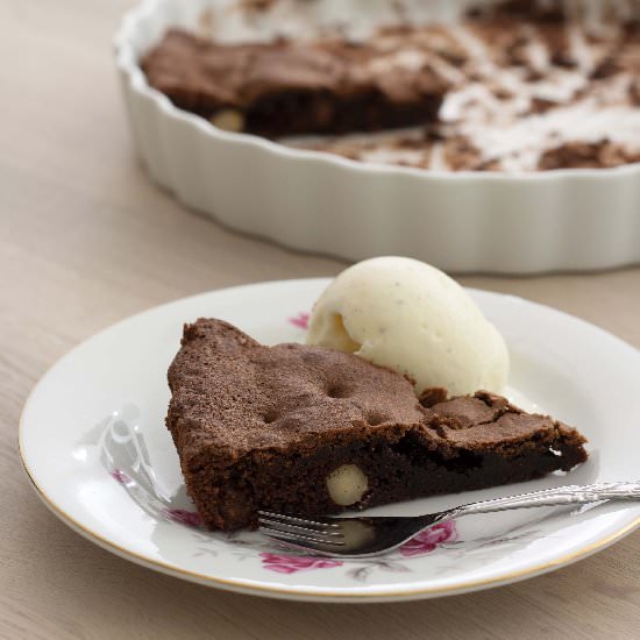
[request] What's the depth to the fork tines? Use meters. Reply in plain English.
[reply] The camera's distance to the fork tines comes out to 0.479 meters.
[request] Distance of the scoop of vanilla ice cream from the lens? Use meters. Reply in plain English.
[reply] From the lens, the scoop of vanilla ice cream is about 0.532 meters away.
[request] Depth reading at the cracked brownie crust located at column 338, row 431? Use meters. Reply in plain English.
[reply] The camera depth at the cracked brownie crust located at column 338, row 431 is 0.484 meters.
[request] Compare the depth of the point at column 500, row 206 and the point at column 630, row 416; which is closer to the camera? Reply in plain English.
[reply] Depth-wise, of the point at column 500, row 206 and the point at column 630, row 416, the nearer is the point at column 630, row 416.
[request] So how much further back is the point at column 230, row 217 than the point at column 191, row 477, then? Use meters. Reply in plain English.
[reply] With the point at column 191, row 477 set to zero depth, the point at column 230, row 217 sits at 0.219 meters.
